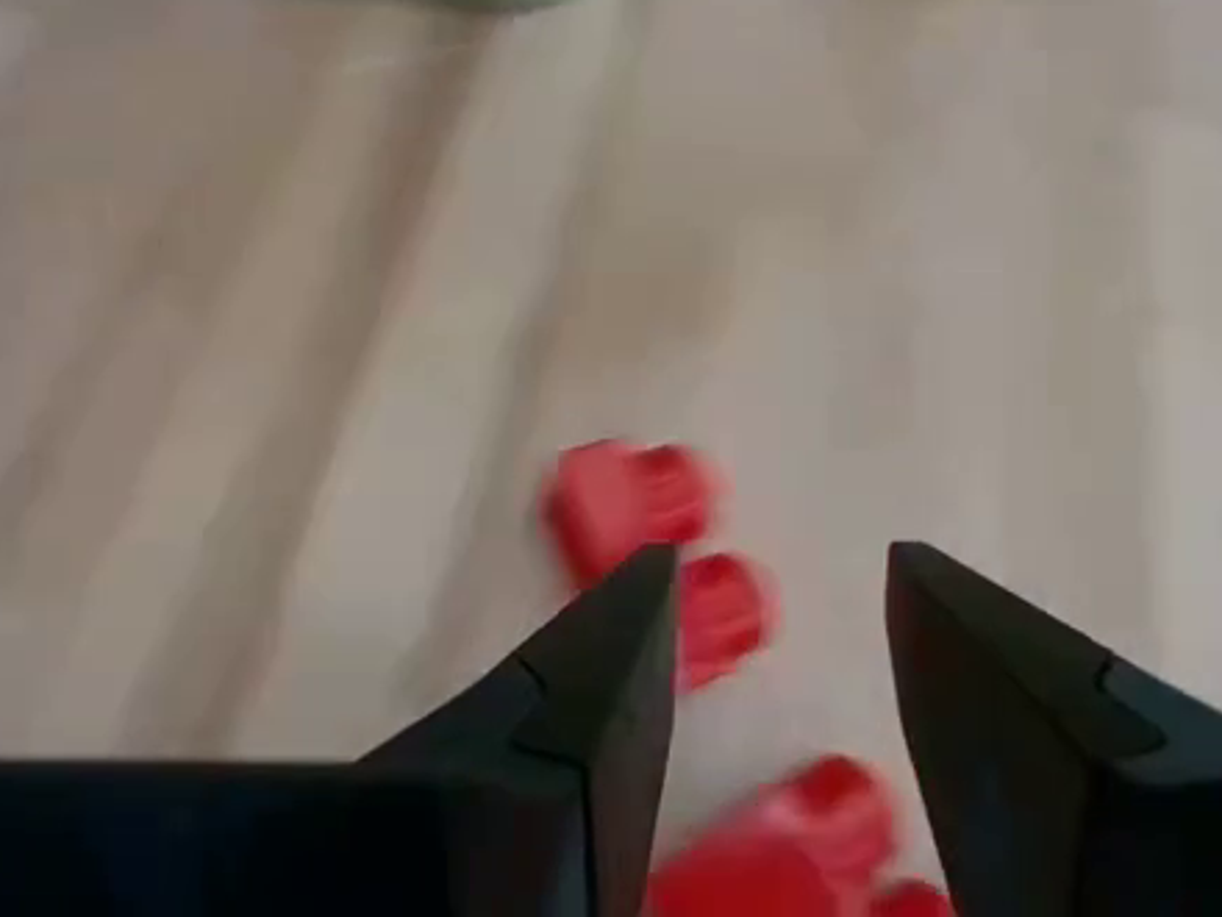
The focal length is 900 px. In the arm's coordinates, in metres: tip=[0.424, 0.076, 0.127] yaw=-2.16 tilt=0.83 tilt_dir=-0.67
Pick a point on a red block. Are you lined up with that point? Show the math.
Red block: pixel (626, 498)
Going straight down, the gripper lands at: (695, 728)
Gap right in the picture ≈ -0.020 m
Gap up in the picture ≈ 0.048 m
Picture right, in the arm's axes = (cos(yaw), sin(yaw)) = (cos(-2.16), sin(-2.16)) = (-0.556, -0.831)
Picture up, in the arm's axes = (-sin(yaw), cos(yaw)) = (0.831, -0.556)
Move = gap right · picture right + gap up · picture up = -0.020 · (-0.556, -0.831) + 0.048 · (0.831, -0.556) = (0.051, -0.010) m
New position = tip + move = (0.424, 0.076) + (0.051, -0.010) = (0.475, 0.066) m
Length of the move = √(0.051² + (-0.010)²) = 0.052 m
Lined up (within 0.02 m)? 0.052 ≥ 0.02, so no
